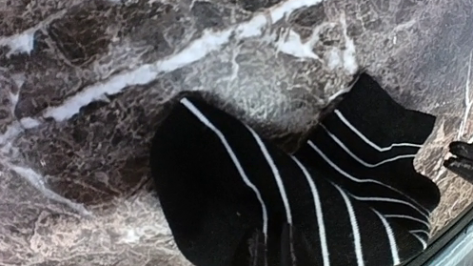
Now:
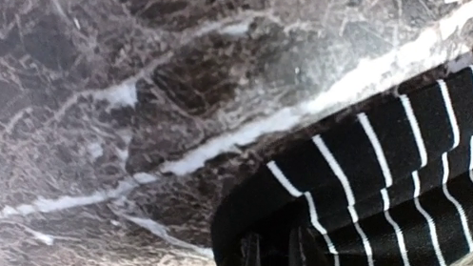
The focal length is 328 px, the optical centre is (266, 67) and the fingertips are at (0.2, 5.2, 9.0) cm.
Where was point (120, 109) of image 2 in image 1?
[18, 55]
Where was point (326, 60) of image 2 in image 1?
[178, 28]
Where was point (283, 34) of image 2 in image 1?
[147, 5]
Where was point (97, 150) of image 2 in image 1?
out of view
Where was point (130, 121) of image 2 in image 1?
[25, 67]
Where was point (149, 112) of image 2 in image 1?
[41, 60]
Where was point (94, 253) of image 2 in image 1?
out of view
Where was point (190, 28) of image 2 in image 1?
out of view
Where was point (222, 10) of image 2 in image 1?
out of view
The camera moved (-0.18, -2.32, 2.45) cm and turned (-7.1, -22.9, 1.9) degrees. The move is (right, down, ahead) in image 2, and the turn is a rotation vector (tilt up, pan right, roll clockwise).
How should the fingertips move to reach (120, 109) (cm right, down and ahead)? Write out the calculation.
Match in image 1: (18, 55)
Lens distortion: large, but it mostly cancels out here
Corrected for the turn = (18, 55) rotated by (7.1, 22.9, -1.9) degrees = (181, 24)
Disparity in y = 24 − 109 = -85 px
Pixels from centre = 24 − 67 = -43 px
Depth = (focal length × move down − pixels from centre × move ahead) ÷ disparity = (328 × (-2.32) − (-43) × 2.45) ÷ (-85) = (-760.96 − (-105.35)) ÷ (-85) = -655.61 ÷ (-85) = 7.7 cm
Right of the camera ≈ -3.7 cm
Down from the camera ≈ 1.1 cm
From the fingertips = (right, down, depth) − fingertips = (-3.7, 1.1, 7.7) − (0.2, 5.2, 9.0) = (-3.9, -4.1, -1.3) cm
Between the fingers? no
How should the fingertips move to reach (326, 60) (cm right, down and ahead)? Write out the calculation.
Match in image 1: (178, 28)
Lens distortion: small
Corrected for the turn = (178, 28) rotated by (7.1, 22.9, -1.9) degrees = (309, -12)
Disparity in y = -12 − 60 = -72 px
Pixels from centre = -12 − 67 = -79 px
Depth = (focal length × move down − pixels from centre × move ahead) ÷ disparity = (328 × (-2.32) − (-79) × 2.45) ÷ (-72) = (-760.96 − (-193.55)) ÷ (-72) = -567.41 ÷ (-72) = 7.9 cm
Right of the camera = (x − centre x) × depth ÷ focal length = (326 − 266) × 7.9 ÷ 328 = 1.4 cm
Down from the camera = (y − centre y) × depth ÷ focal length = (60 − 67) × 7.9 ÷ 328 = -0.2 cm
From the fingertips = (right, down, depth) − fingertips = (1.4, -0.2, 7.9) − (0.2, 5.2, 9.0) = (1.2, -5.4, -1.1) cm
Between the fingers? no
